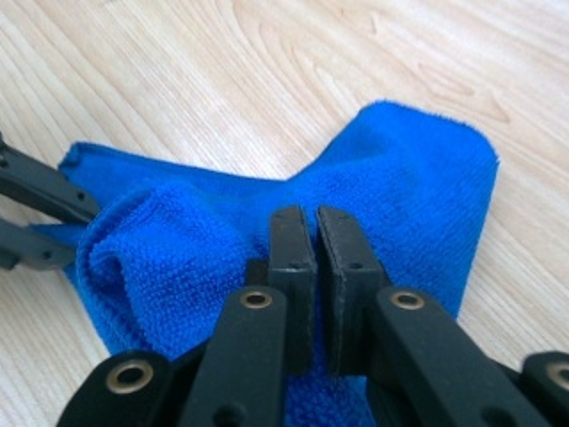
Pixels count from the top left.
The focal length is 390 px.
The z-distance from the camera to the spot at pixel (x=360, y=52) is 9.4 in.
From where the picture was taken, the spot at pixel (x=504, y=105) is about 8.5 in away.
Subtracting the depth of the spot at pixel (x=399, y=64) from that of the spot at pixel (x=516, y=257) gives -2.4 in.
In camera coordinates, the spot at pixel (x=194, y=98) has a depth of 8.7 in.
